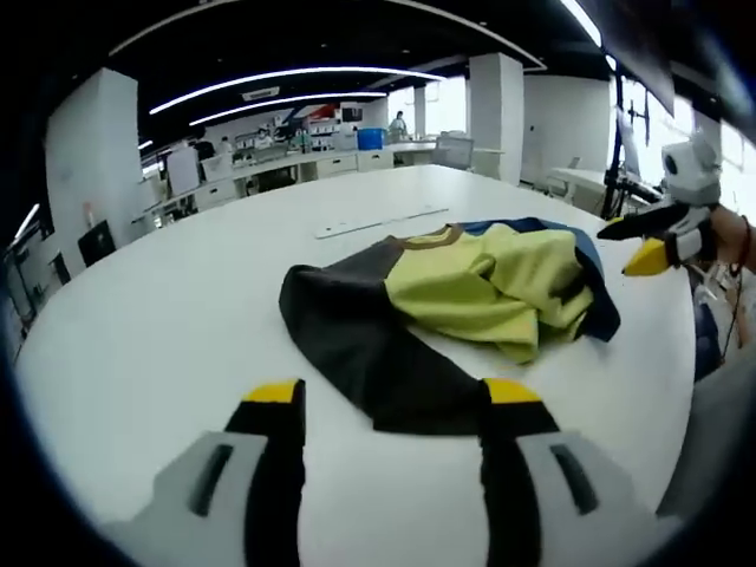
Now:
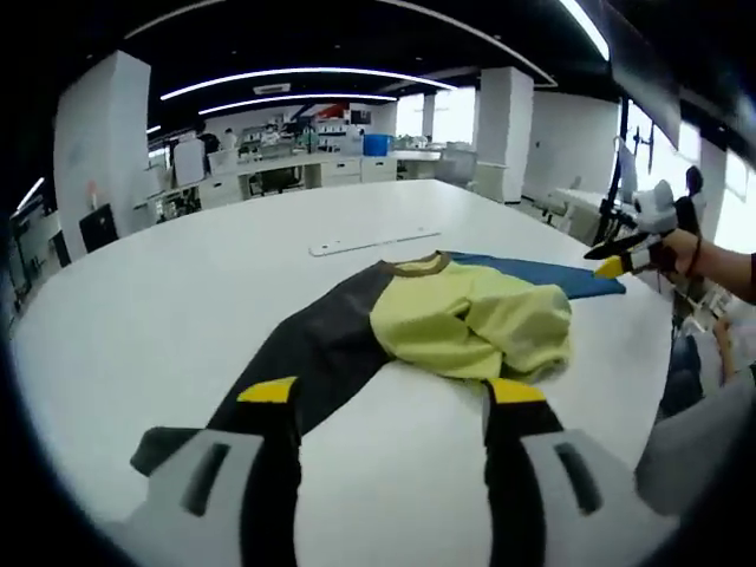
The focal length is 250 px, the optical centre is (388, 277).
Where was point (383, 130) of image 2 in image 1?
[376, 125]
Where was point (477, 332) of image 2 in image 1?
[505, 291]
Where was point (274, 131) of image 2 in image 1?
[267, 136]
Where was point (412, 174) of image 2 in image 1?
[409, 164]
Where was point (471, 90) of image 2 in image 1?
[461, 79]
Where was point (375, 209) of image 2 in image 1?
[377, 193]
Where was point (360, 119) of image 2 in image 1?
[352, 117]
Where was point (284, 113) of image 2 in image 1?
[275, 118]
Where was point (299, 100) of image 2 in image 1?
[289, 104]
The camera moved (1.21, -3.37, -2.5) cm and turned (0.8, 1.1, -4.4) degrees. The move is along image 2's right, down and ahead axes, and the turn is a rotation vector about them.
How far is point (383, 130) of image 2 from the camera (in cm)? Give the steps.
Match in image 1: (376, 125)
Lens distortion: too large to triangulate
Depth by eye ≈ 631.5 cm
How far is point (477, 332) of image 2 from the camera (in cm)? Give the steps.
Match in image 1: (505, 291)
Lens distortion: too large to triangulate
Depth by eye ≈ 24.4 cm
